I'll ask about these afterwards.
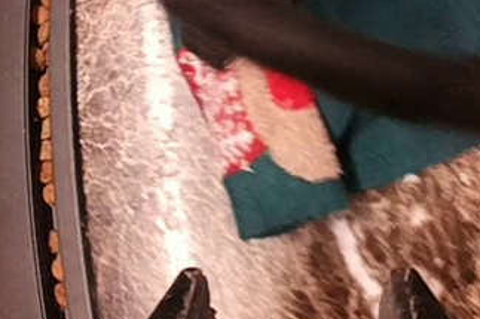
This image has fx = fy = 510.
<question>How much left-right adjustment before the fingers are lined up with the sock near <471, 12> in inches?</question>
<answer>Right 2.1 inches.</answer>
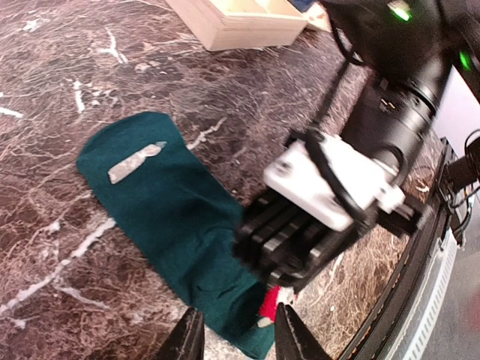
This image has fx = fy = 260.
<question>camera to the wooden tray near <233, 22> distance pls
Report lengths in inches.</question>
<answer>9.8 inches.</answer>
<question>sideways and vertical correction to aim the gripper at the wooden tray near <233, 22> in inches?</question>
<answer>Left 0.1 inches / up 5.7 inches.</answer>
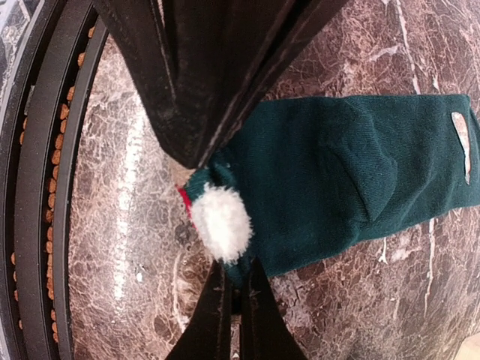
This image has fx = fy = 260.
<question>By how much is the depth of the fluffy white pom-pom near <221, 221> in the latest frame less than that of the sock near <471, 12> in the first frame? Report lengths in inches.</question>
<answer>3.3 inches.</answer>
